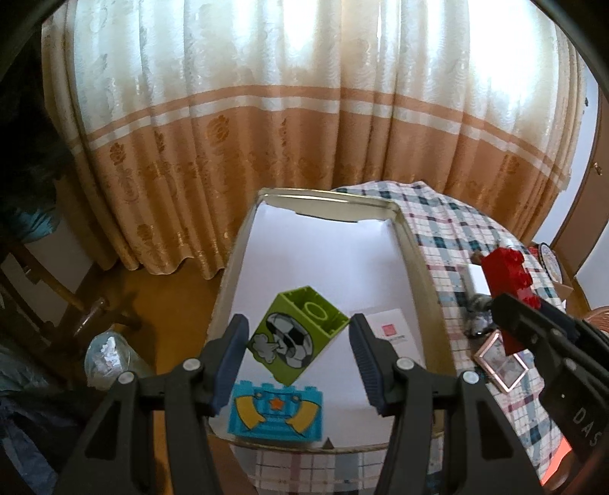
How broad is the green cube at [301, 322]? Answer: To fit around the green cube at [301, 322], the fingers should spread 3.0 centimeters.
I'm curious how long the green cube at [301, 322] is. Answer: Measured along its longest side, the green cube at [301, 322] is about 4.6 centimeters.
